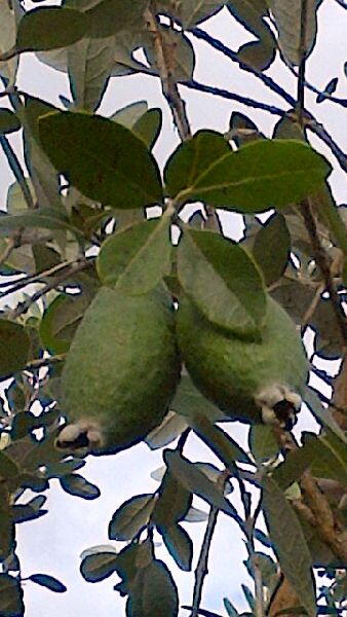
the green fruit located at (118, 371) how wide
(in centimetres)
3.6
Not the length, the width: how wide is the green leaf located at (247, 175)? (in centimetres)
2.1
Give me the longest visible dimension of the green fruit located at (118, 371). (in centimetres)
5.7
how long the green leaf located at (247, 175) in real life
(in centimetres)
5.1
